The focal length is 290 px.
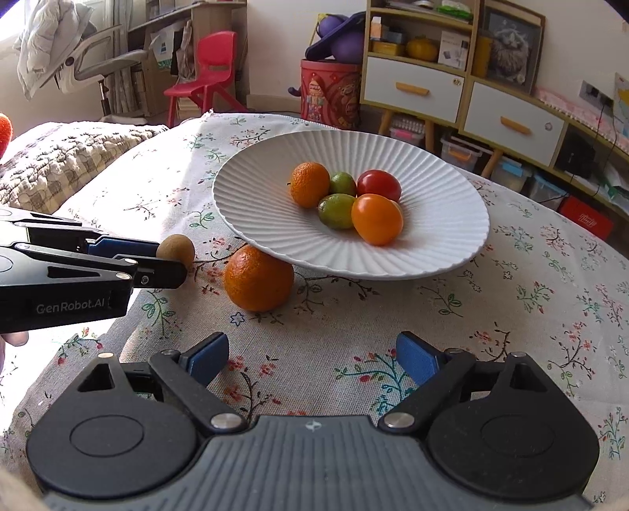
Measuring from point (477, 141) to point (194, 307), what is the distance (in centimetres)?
113.9

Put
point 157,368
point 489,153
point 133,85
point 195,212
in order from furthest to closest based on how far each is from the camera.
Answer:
1. point 133,85
2. point 489,153
3. point 195,212
4. point 157,368

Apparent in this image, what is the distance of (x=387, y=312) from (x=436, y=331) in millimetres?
34

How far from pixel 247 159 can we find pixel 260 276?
0.131 metres

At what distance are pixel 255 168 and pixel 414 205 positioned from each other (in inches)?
5.46

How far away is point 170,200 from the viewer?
0.252 metres

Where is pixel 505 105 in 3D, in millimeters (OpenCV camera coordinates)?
(651, -544, 711)

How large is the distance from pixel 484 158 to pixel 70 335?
1.230m

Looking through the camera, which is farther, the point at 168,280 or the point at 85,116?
the point at 85,116

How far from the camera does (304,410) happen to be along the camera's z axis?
133mm

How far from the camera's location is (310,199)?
8.58 inches

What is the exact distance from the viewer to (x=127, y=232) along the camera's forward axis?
0.719ft

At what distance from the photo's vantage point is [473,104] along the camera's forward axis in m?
0.777

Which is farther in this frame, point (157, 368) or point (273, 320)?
point (273, 320)

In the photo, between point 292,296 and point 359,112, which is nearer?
point 292,296

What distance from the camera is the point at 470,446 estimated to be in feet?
0.141

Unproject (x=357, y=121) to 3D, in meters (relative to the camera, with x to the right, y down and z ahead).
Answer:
(0.199, -0.642, 1.164)

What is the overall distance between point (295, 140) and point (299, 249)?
0.156 meters

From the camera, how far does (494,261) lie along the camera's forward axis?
21.6 cm

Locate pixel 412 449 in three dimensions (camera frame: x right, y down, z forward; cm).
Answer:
(2.0, 3.6, 4.7)

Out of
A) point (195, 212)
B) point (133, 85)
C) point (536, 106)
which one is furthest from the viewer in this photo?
point (133, 85)

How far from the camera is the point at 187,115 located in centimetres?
139.1

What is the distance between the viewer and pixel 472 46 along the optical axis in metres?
0.657
